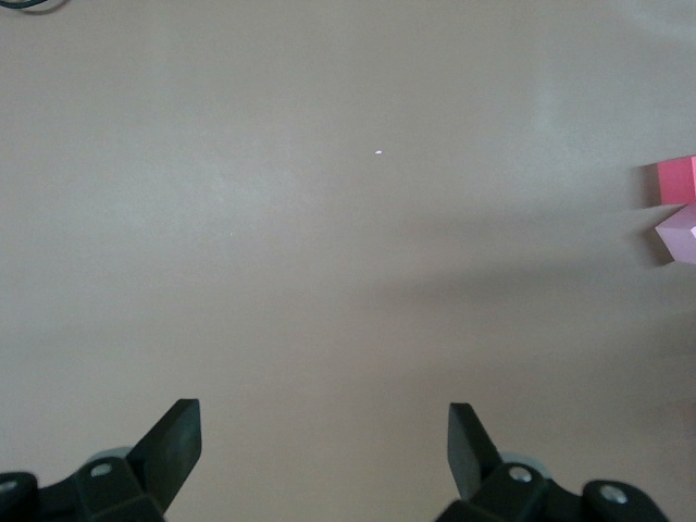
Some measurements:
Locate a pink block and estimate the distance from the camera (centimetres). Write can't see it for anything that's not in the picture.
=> (680,233), 55.6 centimeters
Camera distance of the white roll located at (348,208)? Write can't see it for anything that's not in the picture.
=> can't see it
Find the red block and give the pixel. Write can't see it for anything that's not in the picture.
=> (676,179)
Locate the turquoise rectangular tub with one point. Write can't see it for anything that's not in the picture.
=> can't see it
